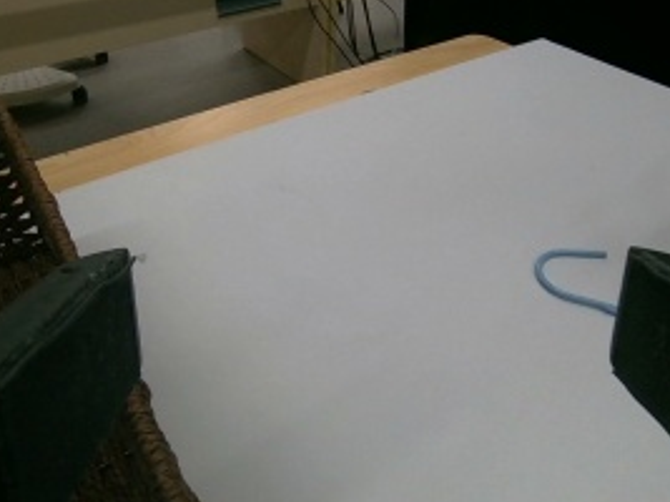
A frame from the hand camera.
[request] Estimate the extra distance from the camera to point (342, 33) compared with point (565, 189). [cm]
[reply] about 132.2 centimeters
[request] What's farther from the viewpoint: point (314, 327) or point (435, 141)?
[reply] point (435, 141)
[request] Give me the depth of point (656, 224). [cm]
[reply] about 40.6 centimeters
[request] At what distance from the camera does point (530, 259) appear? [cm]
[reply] about 37.4 centimeters
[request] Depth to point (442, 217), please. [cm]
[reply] about 40.6 centimeters
